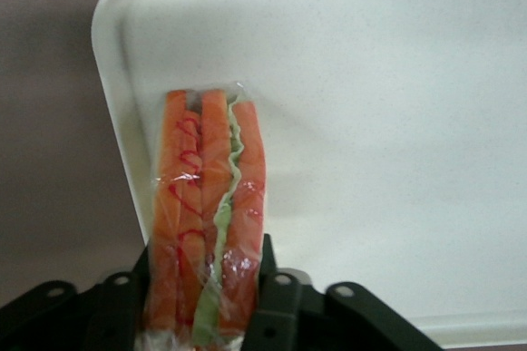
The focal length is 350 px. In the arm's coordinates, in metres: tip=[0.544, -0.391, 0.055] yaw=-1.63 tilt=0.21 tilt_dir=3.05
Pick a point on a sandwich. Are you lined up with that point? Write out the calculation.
Sandwich: at (209, 207)
Spot straight below the gripper: (219, 190)
Offset right in the picture ≈ 0.001 m
Offset up in the picture ≈ 0.032 m (measured in the arm's xy plane; from this camera angle, the point appears below the landing spot)
Picture right, in the arm's axes = (cos(yaw), sin(yaw)) = (cos(-1.63), sin(-1.63)) = (-0.059, -0.998)
Picture up, in the arm's axes = (-sin(yaw), cos(yaw)) = (0.998, -0.059)
Move = offset right · picture right + offset up · picture up = 0.001 · (-0.059, -0.998) + 0.032 · (0.998, -0.059) = (0.032, -0.003) m
Target = tip + move = (0.544, -0.391) + (0.032, -0.003) = (0.576, -0.394) m
Distance to move = √(0.032² + (-0.003)²) = 0.032 m
Lined up (within 0.02 m)? 0.032 ≥ 0.02, so no
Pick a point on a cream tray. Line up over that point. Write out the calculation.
Cream tray: at (355, 79)
Spot straight below the gripper: (219, 190)
Offset right in the picture ≈ 0.075 m
Offset up in the picture ≈ 0.069 m
Picture right, in the arm's axes = (cos(yaw), sin(yaw)) = (cos(-1.63), sin(-1.63)) = (-0.059, -0.998)
Picture up, in the arm's axes = (-sin(yaw), cos(yaw)) = (0.998, -0.059)
Move = offset right · picture right + offset up · picture up = 0.075 · (-0.059, -0.998) + 0.069 · (0.998, -0.059) = (0.064, -0.079) m
Target = tip + move = (0.544, -0.391) + (0.064, -0.079) = (0.608, -0.470) m
Distance to move = √(0.064² + (-0.079)²) = 0.102 m
Already lined up (within 0.02 m)? 0.102 ≥ 0.02, so no
